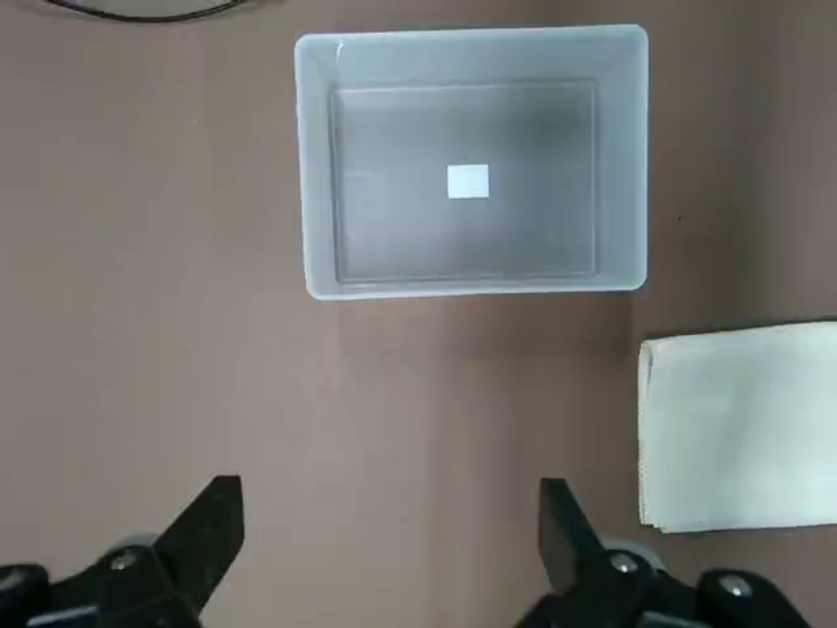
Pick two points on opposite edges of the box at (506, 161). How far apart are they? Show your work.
Physical size ≈ 32.6 cm
Edges: (299, 168), (648, 157)
Apparent size = √((648 - 299)² + (168 - 157)²) = 349 px
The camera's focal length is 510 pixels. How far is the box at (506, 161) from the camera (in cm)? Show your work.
Distance = focal length · physical size / apparent size = 510 · 32.6 / 349 = 47.6 cm
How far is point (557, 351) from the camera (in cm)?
58.3
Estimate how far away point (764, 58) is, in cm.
55.1
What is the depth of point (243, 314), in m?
0.578
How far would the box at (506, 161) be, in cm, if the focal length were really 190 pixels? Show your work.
Distance = focal length · physical size / apparent size = 190 · 32.6 / 349 = 17.7 cm
